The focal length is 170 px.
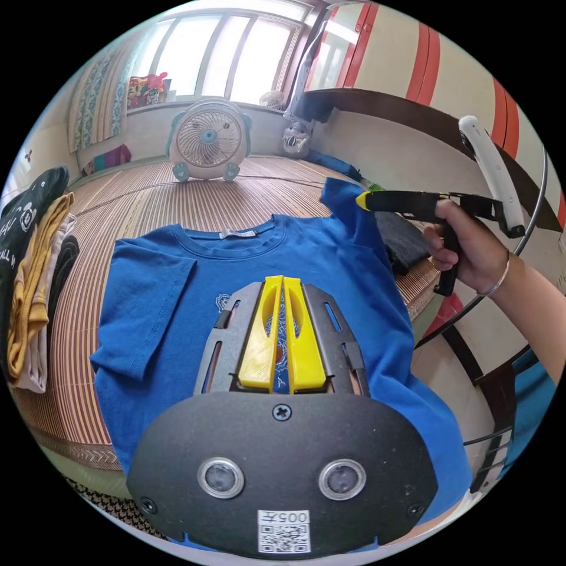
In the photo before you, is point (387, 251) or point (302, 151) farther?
point (302, 151)

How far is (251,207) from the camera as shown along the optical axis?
0.41m

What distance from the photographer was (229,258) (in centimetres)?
26.7

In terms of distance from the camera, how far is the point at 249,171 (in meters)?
0.67

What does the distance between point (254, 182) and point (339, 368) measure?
67.4 centimetres

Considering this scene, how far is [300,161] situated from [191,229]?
4.572 ft

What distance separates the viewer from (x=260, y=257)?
0.28m

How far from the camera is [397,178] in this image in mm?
996

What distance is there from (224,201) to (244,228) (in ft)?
0.51

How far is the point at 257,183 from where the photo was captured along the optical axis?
0.55 meters

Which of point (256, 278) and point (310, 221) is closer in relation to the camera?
point (256, 278)

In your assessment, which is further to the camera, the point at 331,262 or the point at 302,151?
the point at 302,151

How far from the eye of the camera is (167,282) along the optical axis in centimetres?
20.7

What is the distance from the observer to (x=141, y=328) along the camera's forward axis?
15.4 cm

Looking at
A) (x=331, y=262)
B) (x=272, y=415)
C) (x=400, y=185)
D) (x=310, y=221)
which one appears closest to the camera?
(x=272, y=415)

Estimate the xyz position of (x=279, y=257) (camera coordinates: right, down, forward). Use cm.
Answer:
(-1.4, -5.2, 29.4)

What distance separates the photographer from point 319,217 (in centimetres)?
42.3

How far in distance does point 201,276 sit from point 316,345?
0.707 feet

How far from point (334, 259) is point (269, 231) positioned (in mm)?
150

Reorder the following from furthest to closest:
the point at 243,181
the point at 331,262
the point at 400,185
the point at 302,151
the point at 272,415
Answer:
the point at 302,151 > the point at 400,185 > the point at 243,181 > the point at 331,262 > the point at 272,415

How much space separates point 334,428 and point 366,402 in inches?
0.62

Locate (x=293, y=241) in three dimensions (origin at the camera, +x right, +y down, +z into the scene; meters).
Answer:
(0.013, -0.094, 0.336)

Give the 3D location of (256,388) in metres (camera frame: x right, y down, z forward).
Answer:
(-0.013, 0.043, 0.062)
